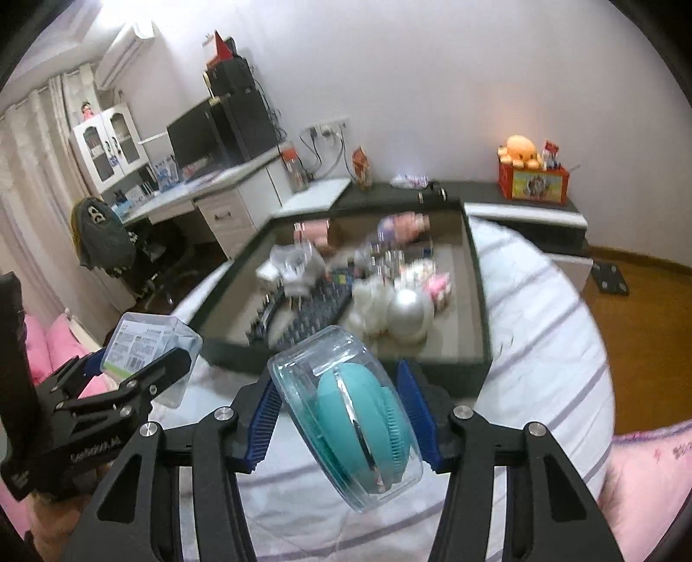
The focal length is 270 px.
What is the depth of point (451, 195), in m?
1.072
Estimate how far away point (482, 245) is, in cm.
29.7
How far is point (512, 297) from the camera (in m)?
0.232
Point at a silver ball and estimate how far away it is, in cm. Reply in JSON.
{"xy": [409, 316], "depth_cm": 21.0}
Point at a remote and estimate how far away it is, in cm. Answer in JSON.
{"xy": [303, 311], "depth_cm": 27.1}
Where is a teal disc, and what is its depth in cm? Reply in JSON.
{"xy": [359, 415], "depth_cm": 7.7}
